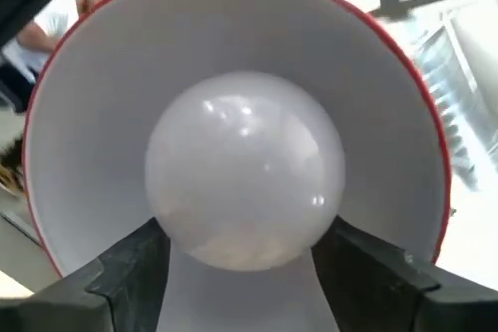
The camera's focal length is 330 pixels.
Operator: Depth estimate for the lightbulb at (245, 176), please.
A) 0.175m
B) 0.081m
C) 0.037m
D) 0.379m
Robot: B
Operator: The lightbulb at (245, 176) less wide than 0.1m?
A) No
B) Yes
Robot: B
